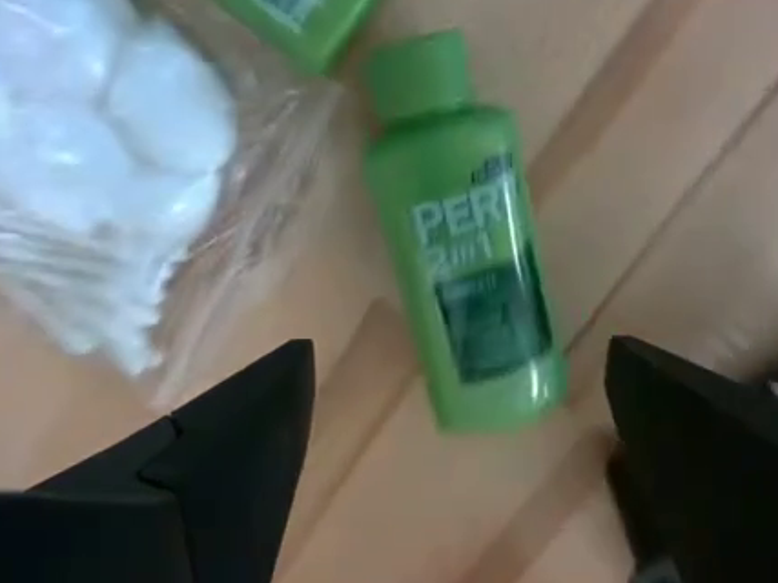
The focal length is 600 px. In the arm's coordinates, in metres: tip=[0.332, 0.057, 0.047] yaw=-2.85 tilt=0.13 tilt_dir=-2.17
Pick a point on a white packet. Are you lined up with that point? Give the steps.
White packet: at (39, 146)
Where the gripper would land: (452, 319)
Error right in the picture ≈ -0.088 m
Error up in the picture ≈ 0.039 m
Picture right, in the arm's axes = (cos(yaw), sin(yaw)) = (cos(-2.85), sin(-2.85)) = (-0.958, -0.287)
Picture up, in the arm's axes = (-sin(yaw), cos(yaw)) = (0.287, -0.958)
Move = error right × picture right + error up × picture up = -0.088 × (-0.958, -0.287) + 0.039 × (0.287, -0.958) = (0.095, -0.012) m
Goal = tip + move = (0.332, 0.057) + (0.095, -0.012) = (0.427, 0.045) m
Length of the move = √(0.095² + (-0.012)²) = 0.096 m
Lined up (within 0.02 m)? 0.096 ≥ 0.02, so no
